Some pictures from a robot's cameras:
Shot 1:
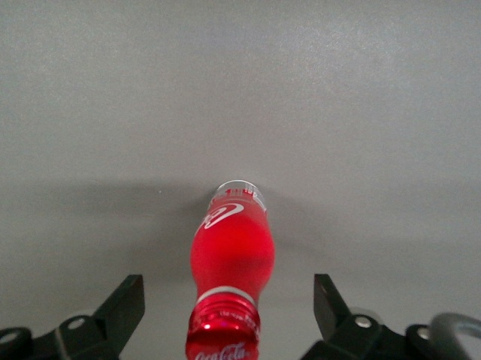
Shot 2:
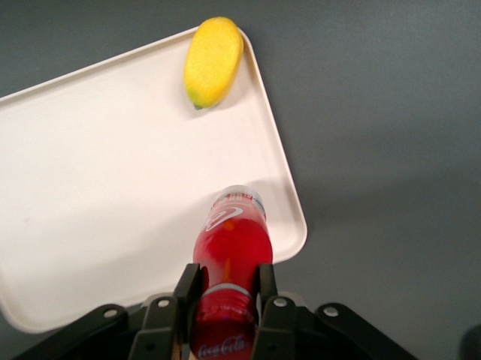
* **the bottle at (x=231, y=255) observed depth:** 0.14 metres.
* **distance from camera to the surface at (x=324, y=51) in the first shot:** 0.26 metres.
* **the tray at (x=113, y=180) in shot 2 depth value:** 0.33 metres.
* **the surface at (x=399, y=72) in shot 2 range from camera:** 0.31 metres.
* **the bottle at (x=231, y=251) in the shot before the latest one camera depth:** 0.15 metres.
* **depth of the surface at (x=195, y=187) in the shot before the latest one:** 0.28 metres.
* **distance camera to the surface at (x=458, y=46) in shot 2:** 0.30 metres.
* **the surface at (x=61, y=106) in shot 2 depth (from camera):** 0.32 metres.
